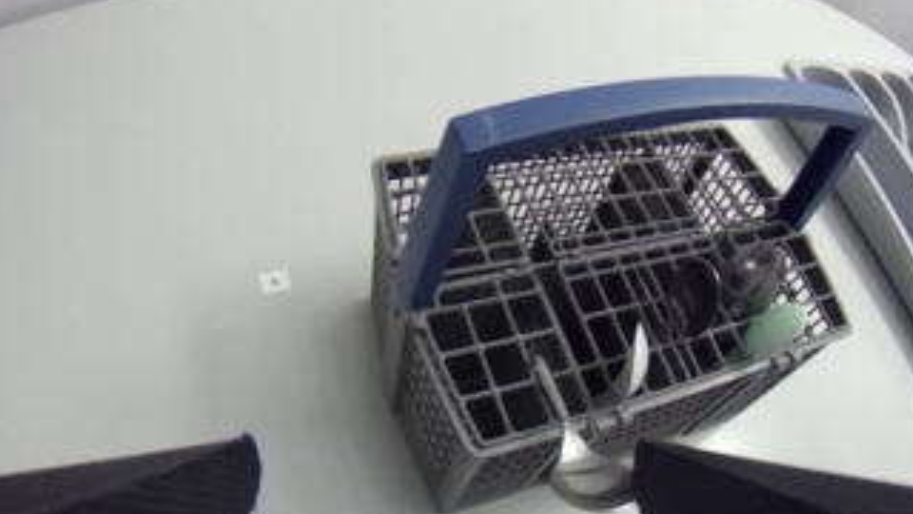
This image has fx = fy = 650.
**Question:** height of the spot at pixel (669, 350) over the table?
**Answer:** It's 0.116 metres up.

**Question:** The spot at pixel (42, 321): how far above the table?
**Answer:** Its height is 0.000 metres.

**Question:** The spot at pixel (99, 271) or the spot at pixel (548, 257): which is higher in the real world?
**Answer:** The spot at pixel (548, 257) is higher.

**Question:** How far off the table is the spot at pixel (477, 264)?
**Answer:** It's 0.123 metres up.

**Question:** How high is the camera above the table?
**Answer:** It's 0.343 metres up.

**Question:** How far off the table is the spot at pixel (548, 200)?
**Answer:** It's 0.118 metres up.

